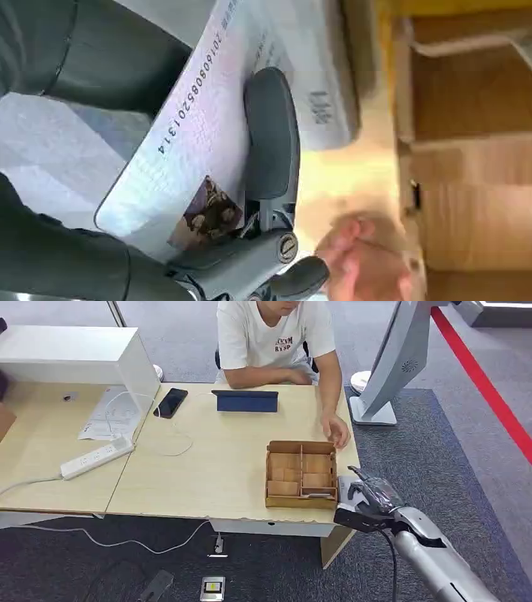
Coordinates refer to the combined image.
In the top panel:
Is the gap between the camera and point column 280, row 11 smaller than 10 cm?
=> no
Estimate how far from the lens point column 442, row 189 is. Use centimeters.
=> 18.3 cm
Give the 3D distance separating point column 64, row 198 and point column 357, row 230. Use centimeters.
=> 230.6 cm
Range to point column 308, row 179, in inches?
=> 12.2 in
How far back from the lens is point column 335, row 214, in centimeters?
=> 35.3 cm
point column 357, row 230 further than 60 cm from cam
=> no
